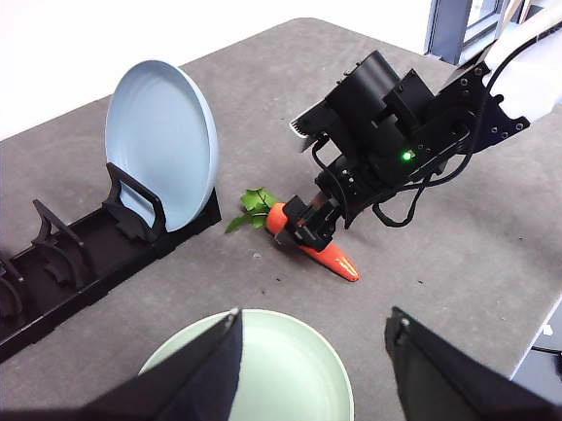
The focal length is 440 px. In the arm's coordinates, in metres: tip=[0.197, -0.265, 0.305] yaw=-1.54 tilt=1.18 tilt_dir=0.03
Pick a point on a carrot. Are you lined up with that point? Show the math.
Carrot: at (332, 257)
Where the gripper would land if lowered vertically: below the image
Error right in the image ≈ 0.021 m
Error up in the image ≈ 0.282 m
Image right, in the arm's axes = (cos(yaw), sin(yaw)) = (cos(-1.54), sin(-1.54)) = (0.031, -1.000)
Image up, in the arm's axes = (-sin(yaw), cos(yaw)) = (1.000, 0.031)
Move = error right × image right + error up × image up = 0.021 × (0.031, -1.000) + 0.282 × (1.000, 0.031) = (0.283, -0.012) m
New position = tip + move = (0.197, -0.265) + (0.283, -0.012) = (0.480, -0.277) m
Distance to move = √(0.283² + (-0.012)²) = 0.283 m
Lined up (within 0.02 m)? 0.283 ≥ 0.02, so no
